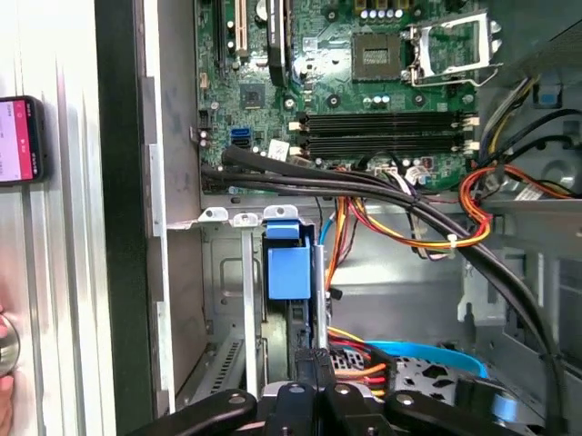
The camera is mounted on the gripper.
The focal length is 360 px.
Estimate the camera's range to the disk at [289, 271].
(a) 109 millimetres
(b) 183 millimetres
b
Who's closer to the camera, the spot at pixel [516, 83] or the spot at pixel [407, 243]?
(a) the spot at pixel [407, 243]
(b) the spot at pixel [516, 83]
a
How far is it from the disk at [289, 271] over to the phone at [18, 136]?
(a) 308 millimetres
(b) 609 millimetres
a
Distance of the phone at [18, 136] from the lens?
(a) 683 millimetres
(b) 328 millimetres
b
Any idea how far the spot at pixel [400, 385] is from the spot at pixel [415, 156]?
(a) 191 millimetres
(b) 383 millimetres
a
